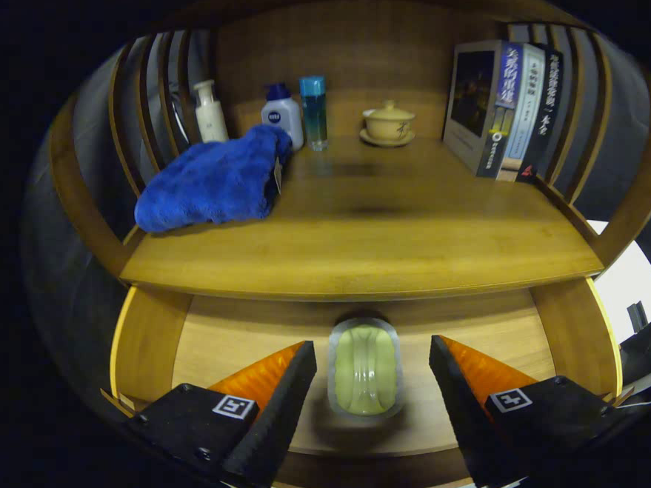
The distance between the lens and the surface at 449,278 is 15.8 cm.
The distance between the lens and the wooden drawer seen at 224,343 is 26.8 cm.
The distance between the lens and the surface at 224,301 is 31.6 cm.
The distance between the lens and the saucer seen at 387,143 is 33.2 cm.
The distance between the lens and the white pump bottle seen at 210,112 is 29.9 cm.
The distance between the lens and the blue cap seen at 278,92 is 28.9 cm.
